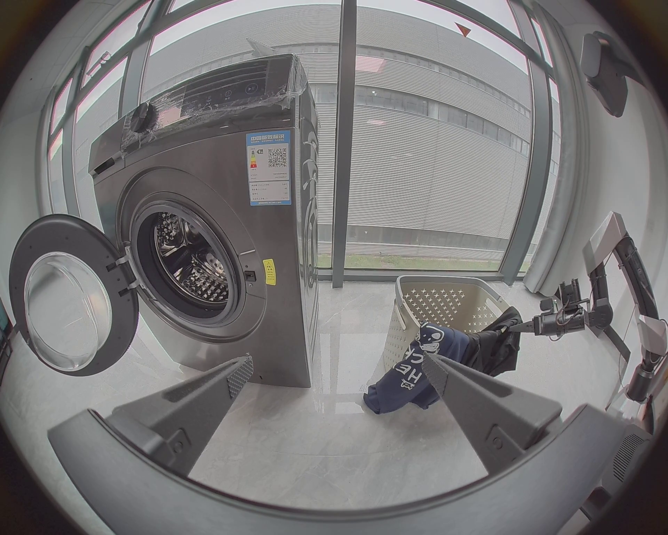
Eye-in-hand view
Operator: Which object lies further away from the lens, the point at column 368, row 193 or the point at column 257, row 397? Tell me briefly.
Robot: The point at column 368, row 193, I'd say.
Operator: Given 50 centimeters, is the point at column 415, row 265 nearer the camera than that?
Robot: Nope.
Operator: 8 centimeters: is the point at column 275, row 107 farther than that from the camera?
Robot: Yep.
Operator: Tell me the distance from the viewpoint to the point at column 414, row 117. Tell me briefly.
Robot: 78.4 centimeters or so.
